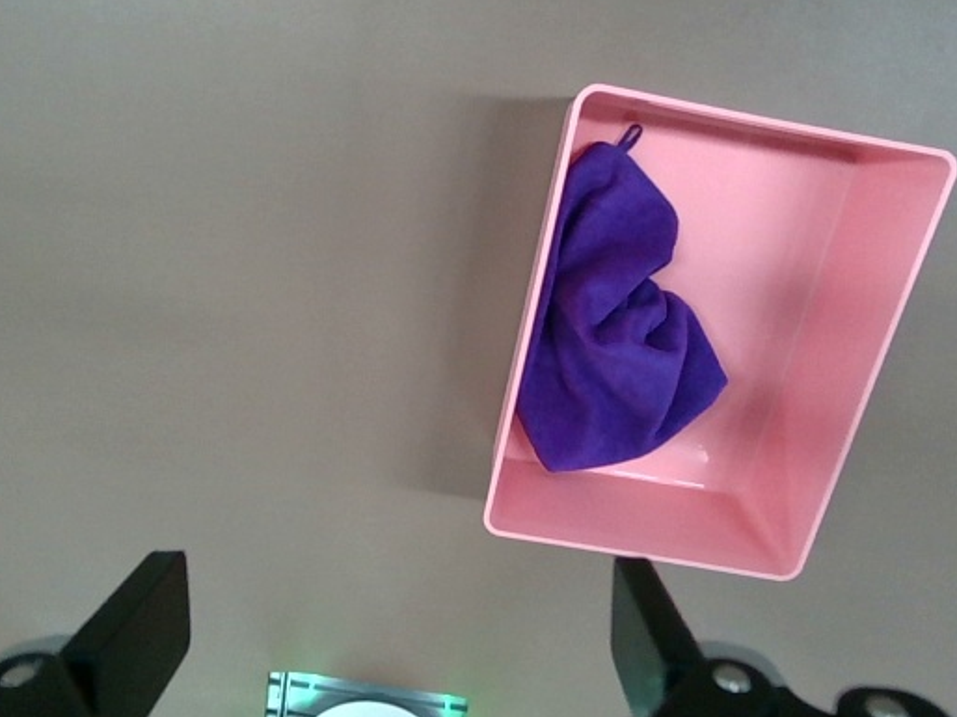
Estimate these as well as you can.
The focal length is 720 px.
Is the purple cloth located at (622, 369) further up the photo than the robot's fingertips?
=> yes
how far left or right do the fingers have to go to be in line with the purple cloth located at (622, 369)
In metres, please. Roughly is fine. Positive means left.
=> -0.14
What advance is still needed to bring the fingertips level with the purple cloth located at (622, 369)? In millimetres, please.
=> 371
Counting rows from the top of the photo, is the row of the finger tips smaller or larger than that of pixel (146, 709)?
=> smaller
